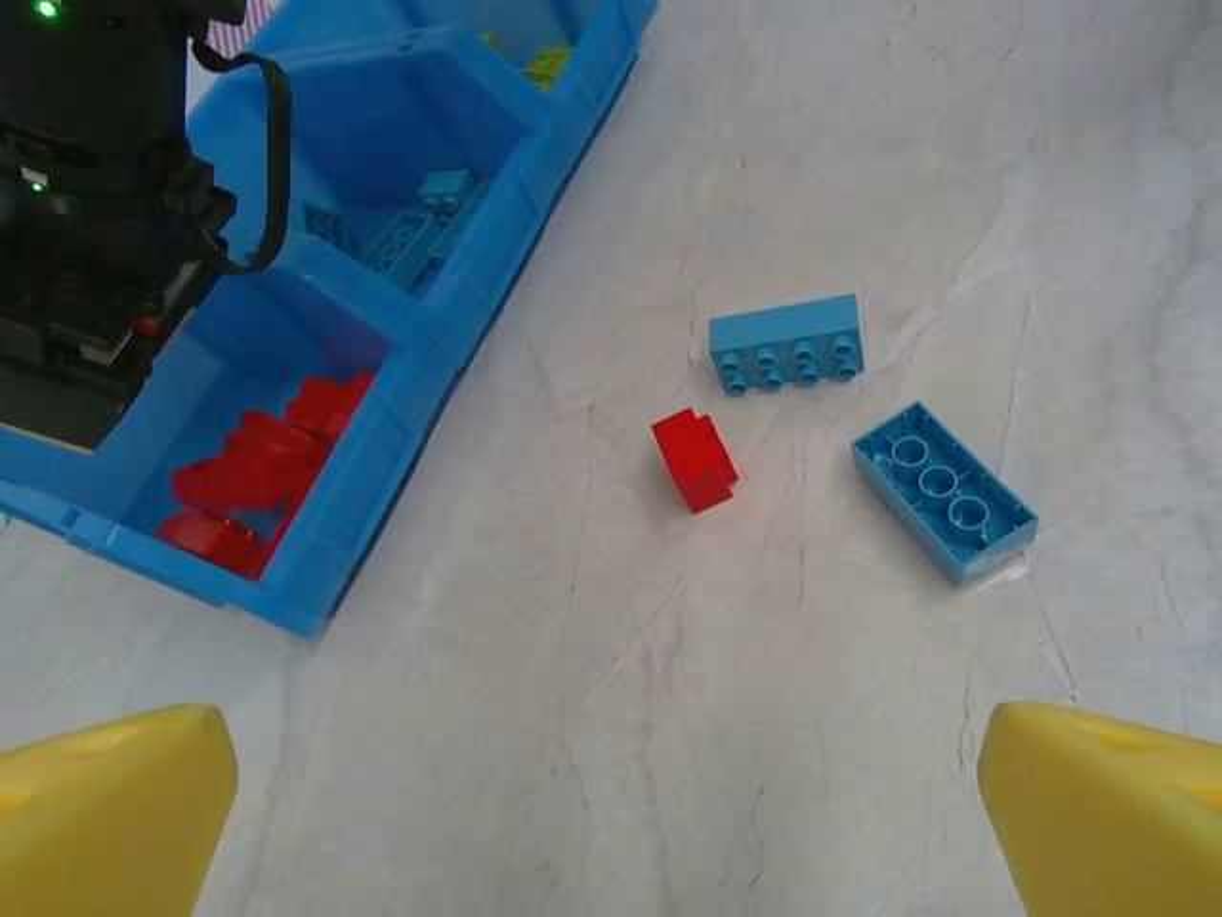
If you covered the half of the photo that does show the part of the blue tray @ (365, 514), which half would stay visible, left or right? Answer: right
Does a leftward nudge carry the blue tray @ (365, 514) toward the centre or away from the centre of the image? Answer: away from the centre
